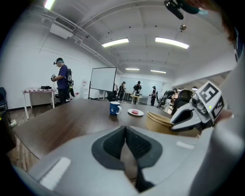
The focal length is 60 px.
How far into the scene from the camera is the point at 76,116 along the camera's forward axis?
30.6 centimetres

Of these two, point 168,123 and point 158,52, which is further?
point 158,52

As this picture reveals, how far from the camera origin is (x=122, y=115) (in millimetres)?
461

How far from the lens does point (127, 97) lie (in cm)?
489.8

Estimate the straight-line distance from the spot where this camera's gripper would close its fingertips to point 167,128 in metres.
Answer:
0.158

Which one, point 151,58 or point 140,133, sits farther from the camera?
point 151,58

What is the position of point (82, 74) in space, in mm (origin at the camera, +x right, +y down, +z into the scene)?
(-2441, -1409, 2862)

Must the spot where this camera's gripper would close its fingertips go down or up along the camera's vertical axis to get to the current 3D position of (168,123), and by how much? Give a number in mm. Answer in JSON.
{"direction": "down", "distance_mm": 31}

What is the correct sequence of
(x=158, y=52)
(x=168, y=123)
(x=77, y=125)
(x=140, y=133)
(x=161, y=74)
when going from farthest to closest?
(x=161, y=74) > (x=158, y=52) > (x=77, y=125) > (x=168, y=123) > (x=140, y=133)

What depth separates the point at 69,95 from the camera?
2043mm

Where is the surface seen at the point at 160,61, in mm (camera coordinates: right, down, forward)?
(3047, -2980, 3845)

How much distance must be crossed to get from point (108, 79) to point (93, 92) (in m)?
2.309

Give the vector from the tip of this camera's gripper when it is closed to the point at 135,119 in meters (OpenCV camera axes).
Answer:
(0.086, 0.113, 0.308)

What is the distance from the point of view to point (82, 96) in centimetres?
302.7

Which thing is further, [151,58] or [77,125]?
[151,58]

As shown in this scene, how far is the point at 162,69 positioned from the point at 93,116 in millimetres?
6601

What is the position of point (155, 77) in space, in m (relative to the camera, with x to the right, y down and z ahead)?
(3.088, -1.907, 4.954)

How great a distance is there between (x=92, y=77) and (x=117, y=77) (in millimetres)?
3559

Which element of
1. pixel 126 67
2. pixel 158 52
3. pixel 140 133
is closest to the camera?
pixel 140 133

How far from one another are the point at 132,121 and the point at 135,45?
4.320m

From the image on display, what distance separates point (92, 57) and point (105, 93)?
2923 millimetres

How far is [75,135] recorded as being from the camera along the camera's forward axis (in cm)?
17.3

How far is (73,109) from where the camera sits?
1.209 ft

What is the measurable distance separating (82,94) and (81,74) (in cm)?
116.3

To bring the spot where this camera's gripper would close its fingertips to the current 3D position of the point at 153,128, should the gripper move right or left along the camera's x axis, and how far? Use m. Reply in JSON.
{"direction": "right", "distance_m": 0.099}

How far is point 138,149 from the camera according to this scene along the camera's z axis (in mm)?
66

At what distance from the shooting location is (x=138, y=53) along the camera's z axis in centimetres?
354.8
